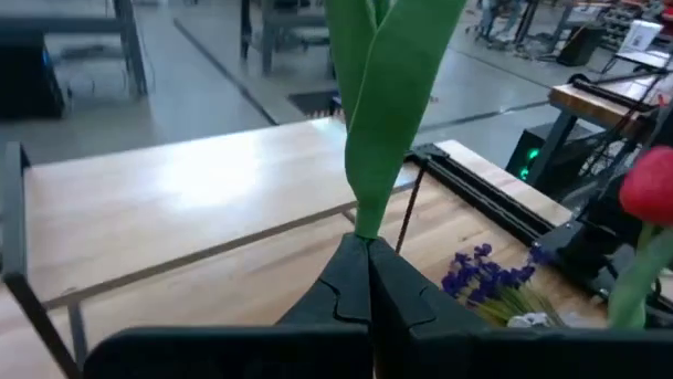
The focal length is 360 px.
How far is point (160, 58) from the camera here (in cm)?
358.2

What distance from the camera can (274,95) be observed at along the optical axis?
3.170m

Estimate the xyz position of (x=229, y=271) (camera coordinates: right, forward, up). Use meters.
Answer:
(-0.147, 0.487, -0.112)

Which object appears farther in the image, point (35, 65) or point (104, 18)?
point (104, 18)

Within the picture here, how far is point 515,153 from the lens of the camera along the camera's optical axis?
6.942 feet

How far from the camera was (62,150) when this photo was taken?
2.127 meters

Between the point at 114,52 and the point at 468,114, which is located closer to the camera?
the point at 114,52

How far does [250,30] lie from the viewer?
12.135 ft

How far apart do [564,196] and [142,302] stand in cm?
230.7

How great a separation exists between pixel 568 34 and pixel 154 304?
651.8 centimetres

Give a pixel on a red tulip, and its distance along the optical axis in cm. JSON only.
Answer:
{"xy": [659, 185], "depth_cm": 20.7}

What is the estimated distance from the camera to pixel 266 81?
135.84 inches

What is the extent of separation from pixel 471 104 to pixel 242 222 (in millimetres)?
3776

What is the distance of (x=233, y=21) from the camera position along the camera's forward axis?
16.043ft

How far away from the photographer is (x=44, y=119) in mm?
2381

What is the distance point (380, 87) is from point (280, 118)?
279.7cm

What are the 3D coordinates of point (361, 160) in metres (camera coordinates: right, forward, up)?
(0.007, 0.102, 0.008)

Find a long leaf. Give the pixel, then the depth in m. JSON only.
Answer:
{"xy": [393, 80], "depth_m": 0.096}

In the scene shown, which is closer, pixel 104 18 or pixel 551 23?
pixel 104 18
